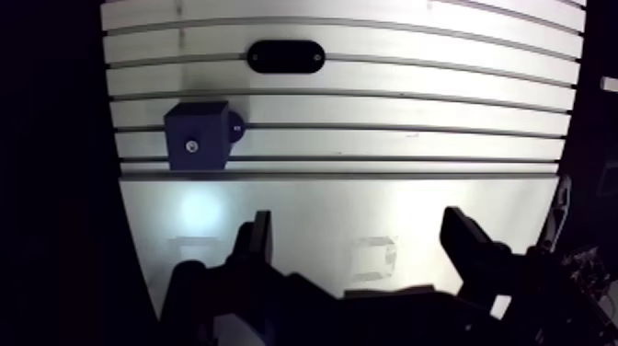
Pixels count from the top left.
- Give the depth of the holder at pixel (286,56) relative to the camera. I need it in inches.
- 17.8in
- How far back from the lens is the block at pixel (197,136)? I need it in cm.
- 43.2cm
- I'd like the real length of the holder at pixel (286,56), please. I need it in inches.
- 4.3in
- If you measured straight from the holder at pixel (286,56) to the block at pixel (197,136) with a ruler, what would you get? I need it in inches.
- 6.2in
